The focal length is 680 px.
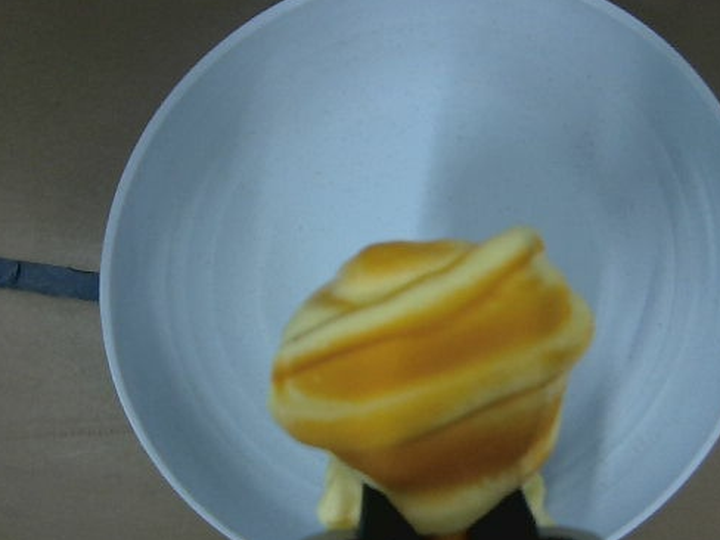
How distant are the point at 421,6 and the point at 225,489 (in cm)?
15.9

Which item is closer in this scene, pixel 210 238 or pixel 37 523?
pixel 210 238

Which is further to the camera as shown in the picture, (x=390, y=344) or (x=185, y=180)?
(x=185, y=180)

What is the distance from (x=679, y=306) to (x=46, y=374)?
21.1 cm

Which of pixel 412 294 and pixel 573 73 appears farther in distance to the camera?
pixel 573 73

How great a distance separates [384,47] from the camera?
0.643 ft

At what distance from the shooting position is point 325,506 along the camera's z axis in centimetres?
15.6

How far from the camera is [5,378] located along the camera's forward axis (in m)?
0.234

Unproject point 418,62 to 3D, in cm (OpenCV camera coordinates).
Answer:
(1.7, -6.2, 20.0)

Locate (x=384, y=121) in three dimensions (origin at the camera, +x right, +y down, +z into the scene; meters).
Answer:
(0.007, -0.046, 0.208)

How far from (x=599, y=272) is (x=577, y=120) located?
0.051m

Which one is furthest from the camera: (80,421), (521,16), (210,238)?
(80,421)

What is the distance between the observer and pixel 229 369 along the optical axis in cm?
22.4

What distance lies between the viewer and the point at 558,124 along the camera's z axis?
8.21 inches

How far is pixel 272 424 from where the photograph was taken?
0.753 ft

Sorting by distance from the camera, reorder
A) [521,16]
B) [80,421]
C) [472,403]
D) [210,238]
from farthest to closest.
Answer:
[80,421]
[210,238]
[521,16]
[472,403]

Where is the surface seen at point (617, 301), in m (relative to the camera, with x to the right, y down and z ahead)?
(0.086, 0.011, 0.226)

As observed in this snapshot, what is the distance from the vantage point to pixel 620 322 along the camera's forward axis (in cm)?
22.7

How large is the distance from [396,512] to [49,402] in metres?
0.151

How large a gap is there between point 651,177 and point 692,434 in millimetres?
85

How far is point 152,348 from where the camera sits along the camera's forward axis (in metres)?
0.210

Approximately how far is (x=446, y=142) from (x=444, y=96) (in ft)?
0.046

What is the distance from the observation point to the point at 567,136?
210 millimetres
